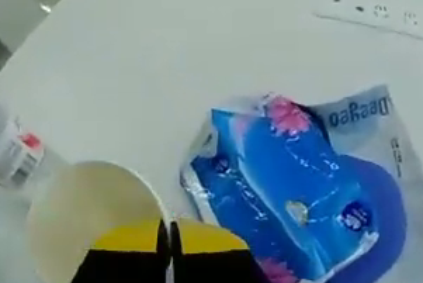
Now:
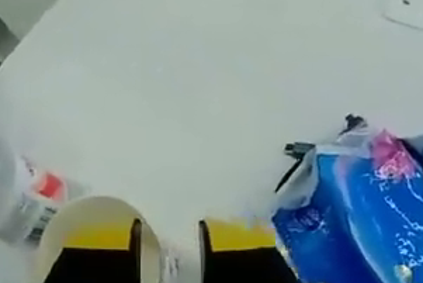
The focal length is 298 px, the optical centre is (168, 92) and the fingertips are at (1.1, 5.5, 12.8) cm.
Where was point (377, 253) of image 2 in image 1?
[269, 190]
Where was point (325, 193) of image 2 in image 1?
[224, 143]
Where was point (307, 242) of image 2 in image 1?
[219, 185]
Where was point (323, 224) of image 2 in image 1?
[231, 170]
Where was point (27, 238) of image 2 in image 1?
[13, 176]
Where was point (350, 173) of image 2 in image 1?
[246, 128]
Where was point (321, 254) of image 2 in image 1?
[229, 194]
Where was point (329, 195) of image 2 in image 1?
[226, 144]
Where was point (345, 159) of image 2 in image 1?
[241, 117]
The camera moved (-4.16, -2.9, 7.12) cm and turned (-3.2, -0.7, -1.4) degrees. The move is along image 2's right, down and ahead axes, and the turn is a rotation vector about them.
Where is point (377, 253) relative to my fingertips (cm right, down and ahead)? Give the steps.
Same point in image 1: (269, 190)
Lens distortion: too large to triangulate
Estimated depth ~ 10.7 cm
Right of the camera ~ 10.7 cm
Down from the camera ~ 8.2 cm
From the fingertips = (right, down, depth) - fingertips = (10.7, 8.2, 10.7) - (1.1, 5.5, 12.8) = (9.6, 2.7, -2.1) cm
Between the fingers? no
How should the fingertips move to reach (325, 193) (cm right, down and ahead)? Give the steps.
Same point in image 1: (224, 143)
Lens distortion: too large to triangulate
Estimated depth ~ 13.7 cm
Right of the camera ~ 8.4 cm
Down from the camera ~ 5.4 cm
From the fingertips = (right, down, depth) - fingertips = (8.4, 5.4, 13.7) - (1.1, 5.5, 12.8) = (7.3, -0.1, 0.9) cm
Between the fingers? no
